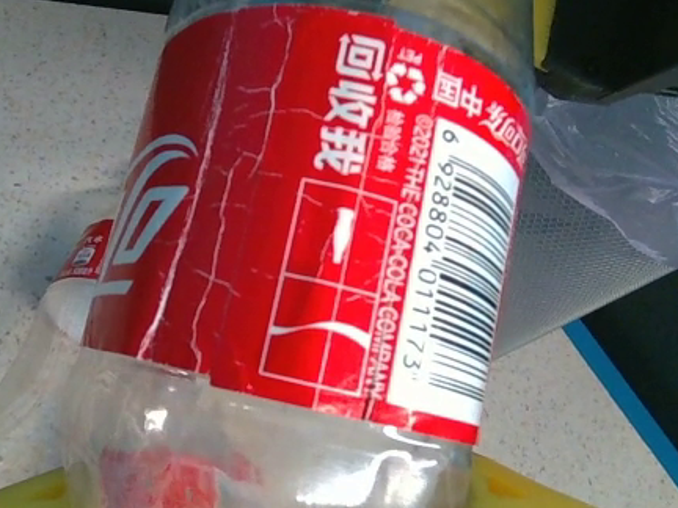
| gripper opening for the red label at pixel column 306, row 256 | 5.0 cm |
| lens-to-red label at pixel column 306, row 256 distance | 6.7 cm |
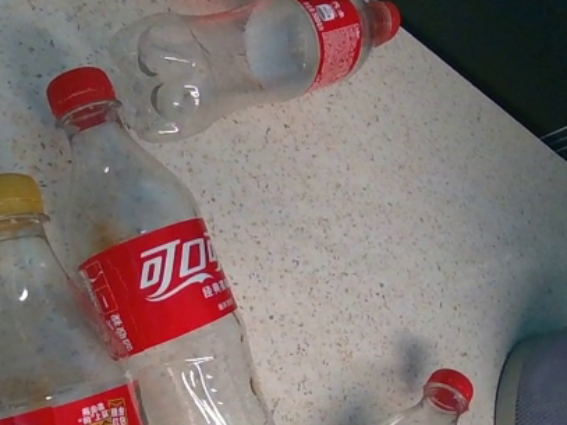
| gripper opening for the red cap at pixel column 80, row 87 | 1.7 cm |
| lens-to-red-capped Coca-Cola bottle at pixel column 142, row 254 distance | 22.8 cm |
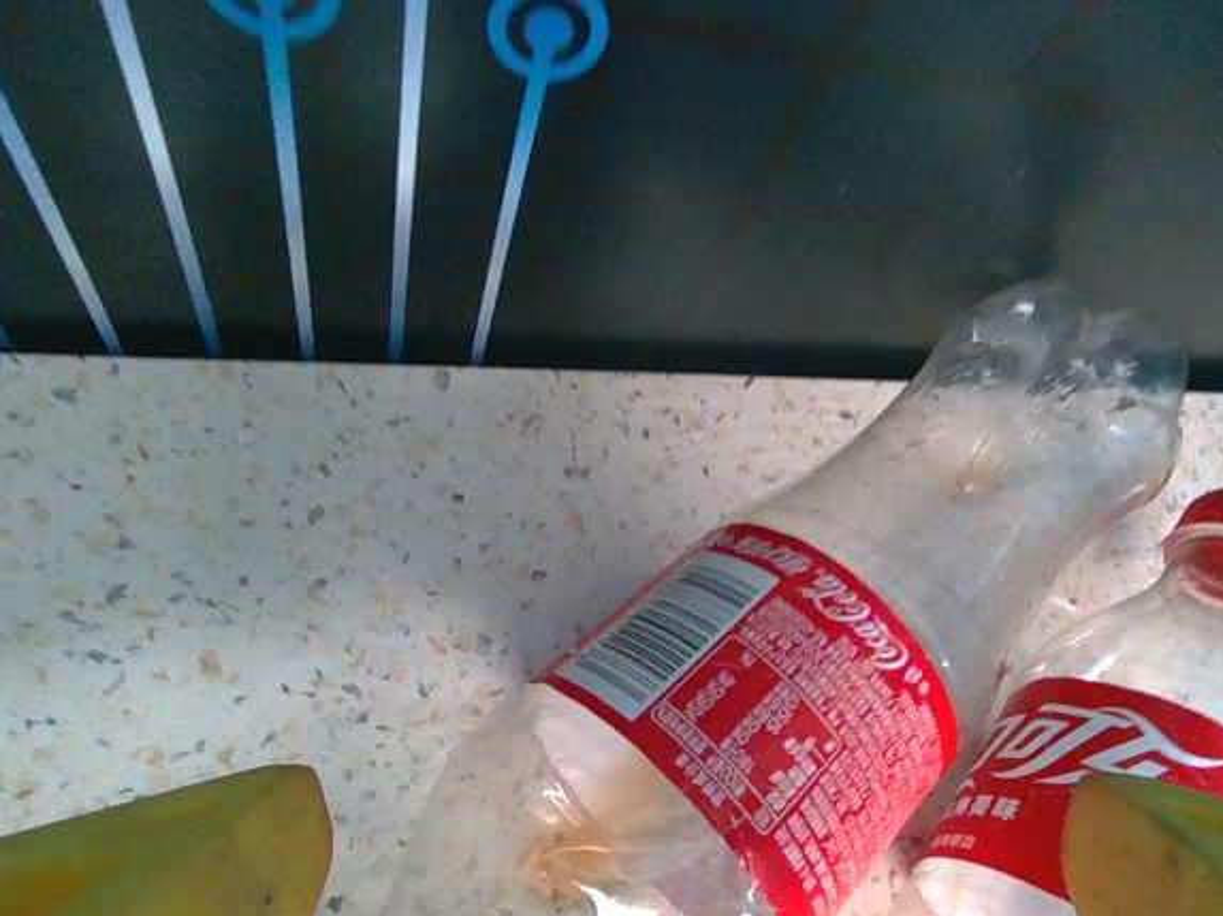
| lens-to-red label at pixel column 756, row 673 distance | 12.3 cm |
